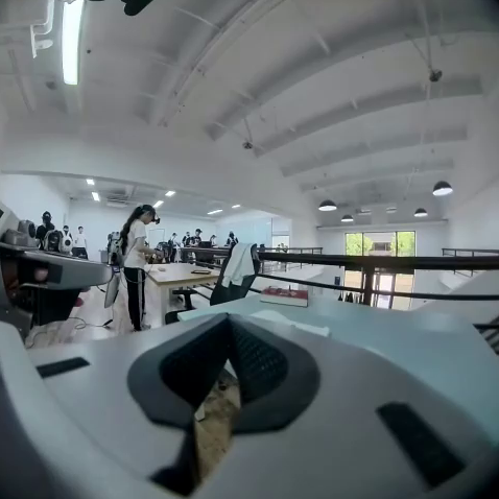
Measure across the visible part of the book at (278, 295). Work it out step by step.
Physical size ≈ 26.1 cm
Edge pixels: (261, 294), (307, 298)
Size in pixels = √((307 - 261)² + (298 - 294)²) = 46 px
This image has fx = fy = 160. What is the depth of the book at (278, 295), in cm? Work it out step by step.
Distance = focal length · physical size / size in pixels = 160 · 26.1 / 46 = 90.8 cm
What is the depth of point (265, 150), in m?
3.777
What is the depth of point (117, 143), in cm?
216.0
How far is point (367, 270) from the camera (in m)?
0.840
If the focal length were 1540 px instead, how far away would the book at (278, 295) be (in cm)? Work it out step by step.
Distance = focal length · physical size / size in pixels = 1540 · 26.1 / 46 = 873.8 cm
